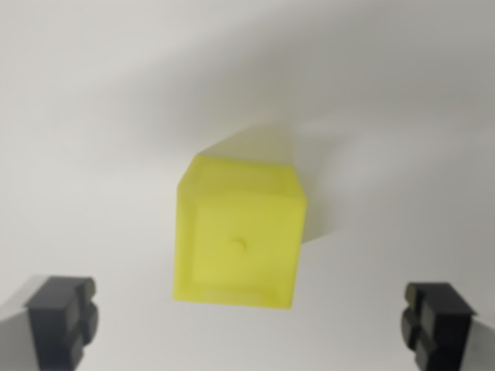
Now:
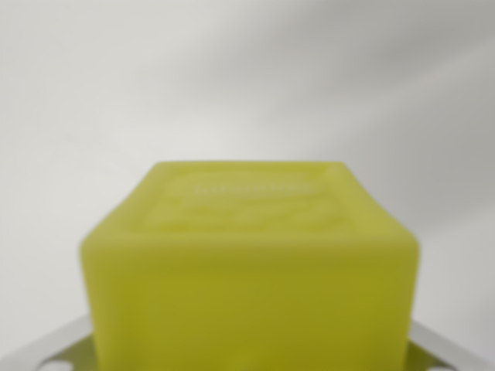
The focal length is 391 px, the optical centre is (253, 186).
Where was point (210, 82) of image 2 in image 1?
[173, 129]
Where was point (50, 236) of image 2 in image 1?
out of view
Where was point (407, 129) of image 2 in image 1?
[468, 230]
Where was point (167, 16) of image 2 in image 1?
[110, 17]
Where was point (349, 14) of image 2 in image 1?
[406, 48]
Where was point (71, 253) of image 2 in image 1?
out of view
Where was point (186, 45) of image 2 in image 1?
[137, 67]
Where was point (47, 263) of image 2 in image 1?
out of view
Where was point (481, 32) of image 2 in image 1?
out of view
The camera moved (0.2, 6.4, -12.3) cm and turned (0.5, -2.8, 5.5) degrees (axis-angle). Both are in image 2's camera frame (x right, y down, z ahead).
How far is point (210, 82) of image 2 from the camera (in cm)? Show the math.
In image 1: (173, 129)
Lens distortion: small
With the camera's turn undone = (173, 129) rotated by (-0.5, 2.8, -5.5) degrees = (188, 140)
Shift in y = 140 - 82 = 58 px
Pixels from centre = 140 - 186 = -46 px
Depth = (focal length * move down - pixels from centre * move ahead) / shift = (391 * 6.4 - (-46) * (-12.3)) / 58 = (2502.4 - 565.8) / 58 = 1936.6 / 58 = 33.4 cm
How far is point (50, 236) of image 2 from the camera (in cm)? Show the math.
In image 1: out of view, so can't triangulate
Estimated depth: about 37.6 cm
